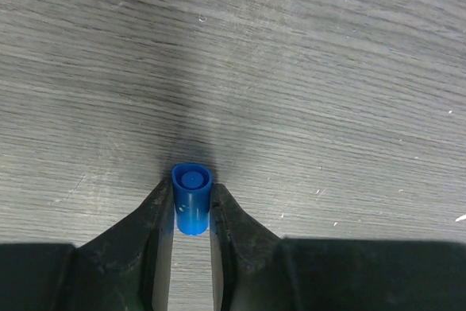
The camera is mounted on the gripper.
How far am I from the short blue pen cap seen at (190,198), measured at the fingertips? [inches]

0.6 in away.

